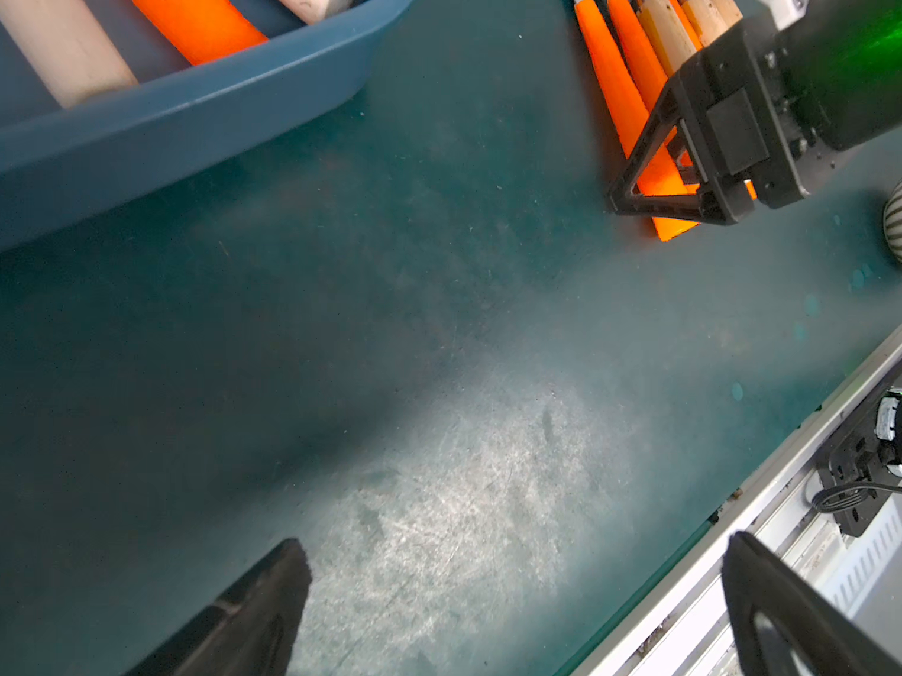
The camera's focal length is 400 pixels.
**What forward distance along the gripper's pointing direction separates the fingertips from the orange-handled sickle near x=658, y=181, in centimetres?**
roughly 19.4 cm

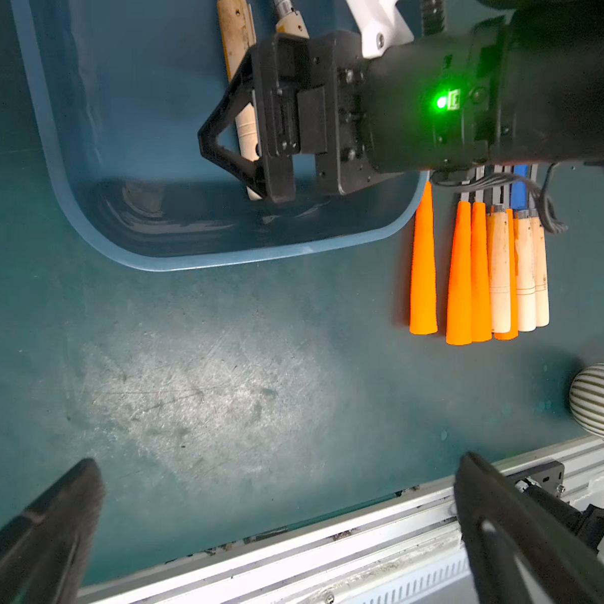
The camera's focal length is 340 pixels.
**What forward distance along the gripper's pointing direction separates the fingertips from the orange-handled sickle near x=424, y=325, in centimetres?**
roughly 23.4 cm

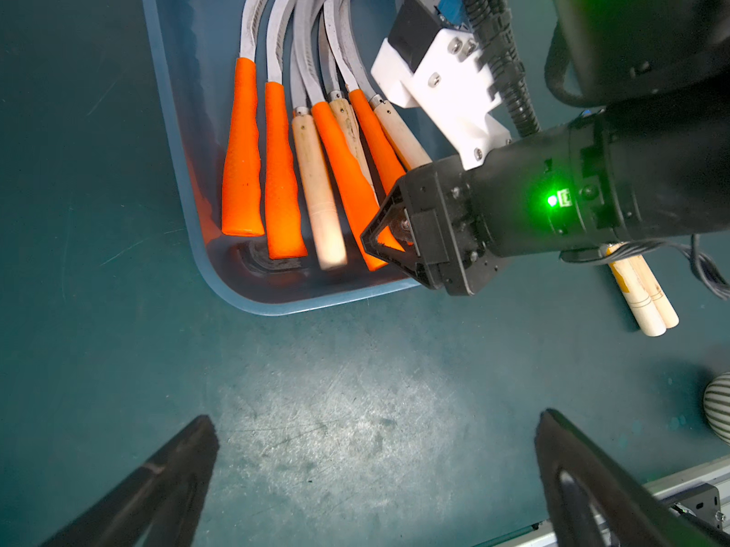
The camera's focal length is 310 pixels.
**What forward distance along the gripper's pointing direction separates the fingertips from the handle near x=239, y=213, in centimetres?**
roughly 17.8 cm

